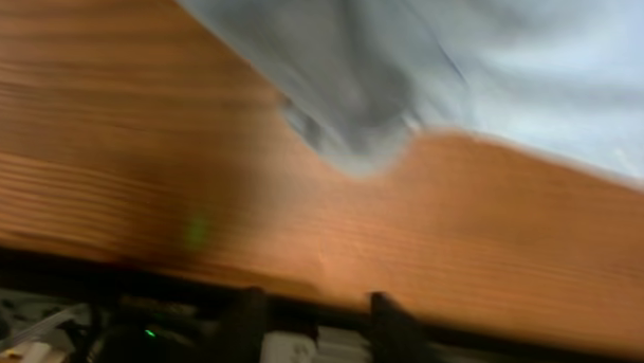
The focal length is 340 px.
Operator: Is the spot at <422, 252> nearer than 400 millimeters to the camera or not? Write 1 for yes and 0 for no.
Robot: 1
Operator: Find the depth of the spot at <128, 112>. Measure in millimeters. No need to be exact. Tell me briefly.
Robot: I'd estimate 148 millimeters.
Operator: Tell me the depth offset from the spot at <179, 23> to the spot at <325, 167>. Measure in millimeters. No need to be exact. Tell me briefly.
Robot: Roughly 37 millimeters farther from the camera.
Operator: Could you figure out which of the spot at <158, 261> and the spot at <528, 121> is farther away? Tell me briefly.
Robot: My answer is the spot at <158, 261>.
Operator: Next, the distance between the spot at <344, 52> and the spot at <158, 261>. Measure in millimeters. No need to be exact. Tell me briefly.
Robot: Somewhere around 175 millimeters.
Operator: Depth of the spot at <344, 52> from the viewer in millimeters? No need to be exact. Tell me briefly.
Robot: 126 millimeters from the camera.
